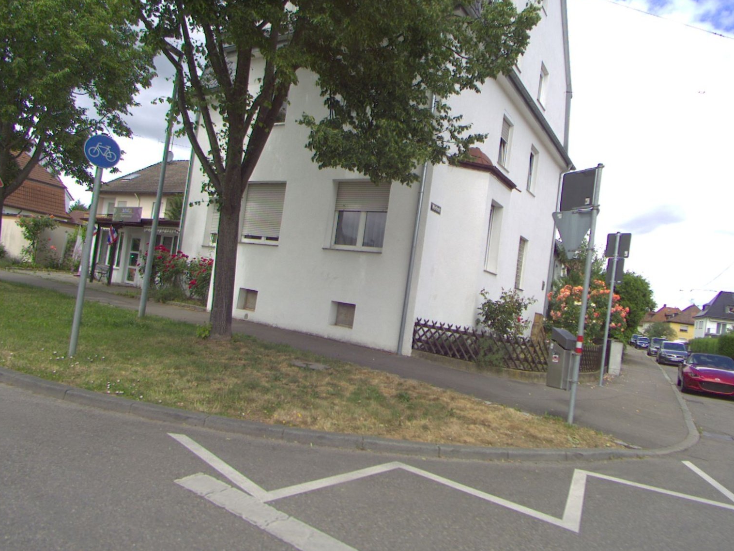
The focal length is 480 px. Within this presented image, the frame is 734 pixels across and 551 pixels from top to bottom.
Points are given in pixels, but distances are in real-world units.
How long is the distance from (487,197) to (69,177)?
15.3 m

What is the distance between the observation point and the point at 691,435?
7552 millimetres

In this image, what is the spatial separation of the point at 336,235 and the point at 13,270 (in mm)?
17635

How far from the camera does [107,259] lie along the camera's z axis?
2269cm

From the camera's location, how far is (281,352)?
884 cm

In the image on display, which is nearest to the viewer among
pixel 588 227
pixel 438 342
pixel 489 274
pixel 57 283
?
pixel 588 227

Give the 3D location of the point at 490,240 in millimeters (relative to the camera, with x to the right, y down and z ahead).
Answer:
(3293, -900, 12538)

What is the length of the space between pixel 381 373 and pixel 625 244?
24.2 ft

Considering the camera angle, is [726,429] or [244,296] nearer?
[726,429]

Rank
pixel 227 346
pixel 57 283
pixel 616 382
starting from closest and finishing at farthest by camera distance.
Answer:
pixel 227 346 < pixel 616 382 < pixel 57 283

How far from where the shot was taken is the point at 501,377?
978cm

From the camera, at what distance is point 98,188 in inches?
689

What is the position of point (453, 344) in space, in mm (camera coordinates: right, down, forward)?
(1874, 1426, 10141)

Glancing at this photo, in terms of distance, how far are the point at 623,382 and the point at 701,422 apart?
4187 millimetres

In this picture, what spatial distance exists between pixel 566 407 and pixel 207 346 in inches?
247

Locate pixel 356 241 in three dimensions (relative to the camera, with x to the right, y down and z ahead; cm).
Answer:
(-26, -84, 1214)

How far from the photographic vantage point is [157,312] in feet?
43.7

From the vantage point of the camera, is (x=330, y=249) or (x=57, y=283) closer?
(x=330, y=249)

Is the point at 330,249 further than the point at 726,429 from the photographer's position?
Yes

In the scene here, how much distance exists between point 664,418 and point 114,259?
19442 millimetres

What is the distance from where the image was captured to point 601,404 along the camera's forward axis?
893cm

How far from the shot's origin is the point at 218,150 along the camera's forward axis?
865cm

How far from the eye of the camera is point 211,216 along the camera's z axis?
1777 cm
